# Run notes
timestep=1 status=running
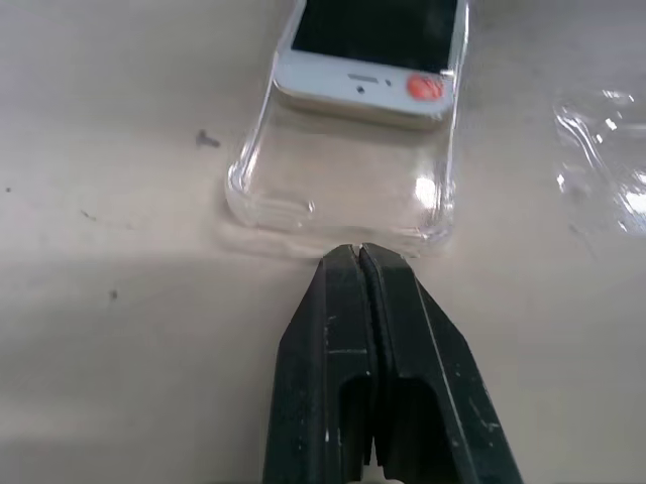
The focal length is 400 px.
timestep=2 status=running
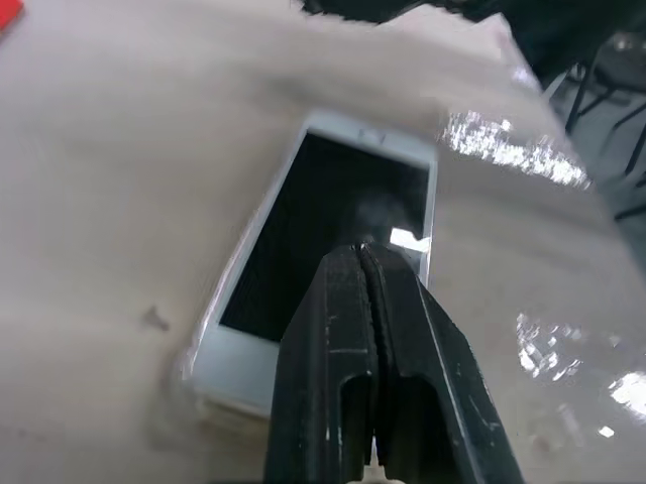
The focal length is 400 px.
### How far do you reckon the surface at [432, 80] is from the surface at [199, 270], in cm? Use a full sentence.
distance from the surface at [432, 80] to the surface at [199, 270] is roughly 20.1 centimetres

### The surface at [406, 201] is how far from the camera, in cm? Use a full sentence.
In this image, the depth of the surface at [406, 201] is roughly 15.9 centimetres.

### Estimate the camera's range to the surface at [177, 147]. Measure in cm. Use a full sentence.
From where the picture was taken, the surface at [177, 147] is about 15.0 centimetres away.

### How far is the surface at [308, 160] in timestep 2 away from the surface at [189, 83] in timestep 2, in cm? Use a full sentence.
distance from the surface at [308, 160] in timestep 2 to the surface at [189, 83] in timestep 2 is roughly 6.9 centimetres

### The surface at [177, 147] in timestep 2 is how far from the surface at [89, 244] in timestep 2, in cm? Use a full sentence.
The Euclidean distance from the surface at [89, 244] in timestep 2 to the surface at [177, 147] in timestep 2 measures 5.3 centimetres.

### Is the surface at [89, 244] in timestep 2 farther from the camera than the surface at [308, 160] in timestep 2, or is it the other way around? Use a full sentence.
Checking the surface at [89, 244] in timestep 2 against the surface at [308, 160] in timestep 2, the farther from the camera turns out to be the surface at [308, 160] in timestep 2.

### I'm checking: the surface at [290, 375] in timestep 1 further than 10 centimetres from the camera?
No

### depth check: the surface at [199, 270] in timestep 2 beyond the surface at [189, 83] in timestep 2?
No

